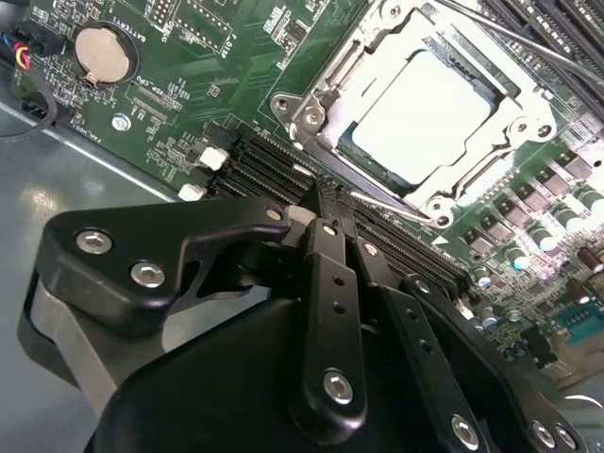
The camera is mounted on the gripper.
1. How far does the camera sit from the closed thin metal cpu cover near column 513, row 122? A rough figure will do.
approx. 146 mm
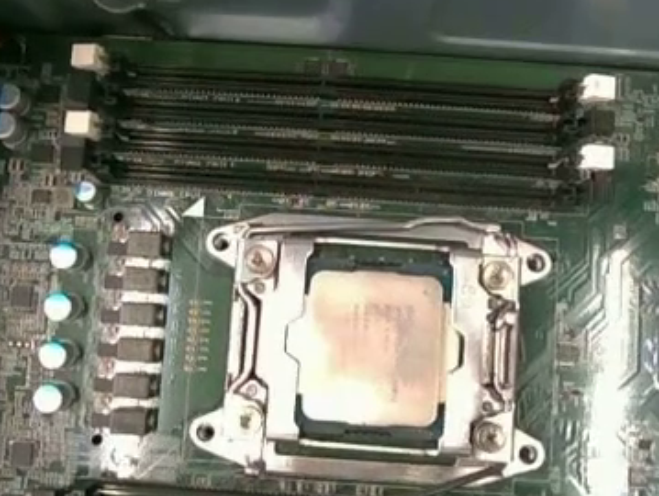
2. How far does the camera sit from the spot at column 623, row 214? A rough figure will do.
approx. 219 mm
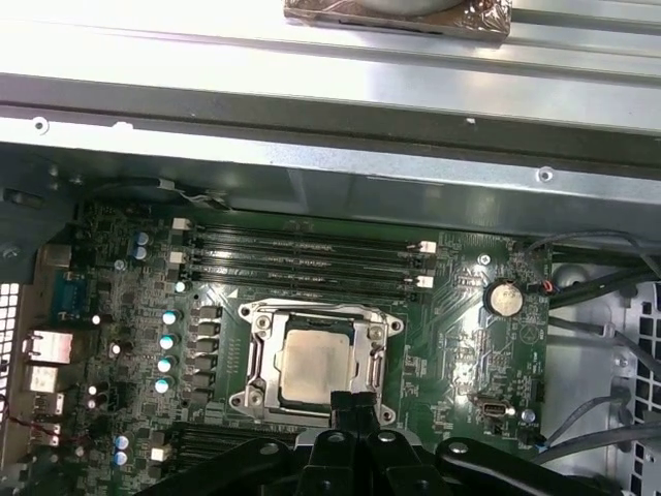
3. How far does the camera sit from the cpu cover near column 311, row 313? A rough figure will do.
approx. 250 mm
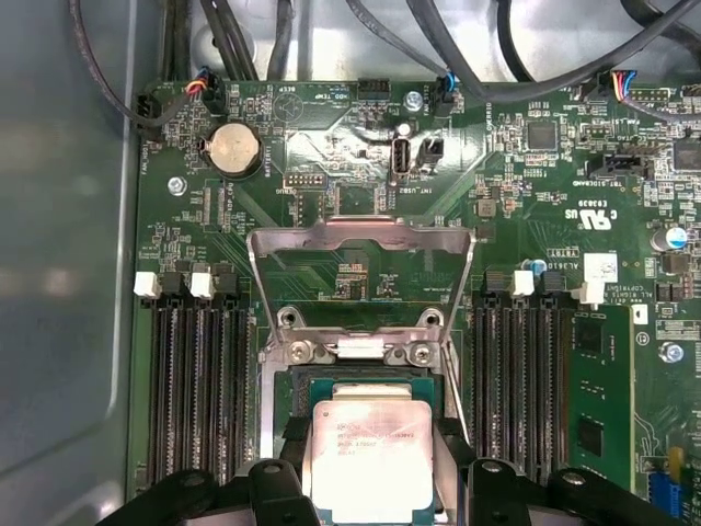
4. How far does the camera sit from the green motherboard near column 329, row 164? A rough figure will do.
approx. 174 mm
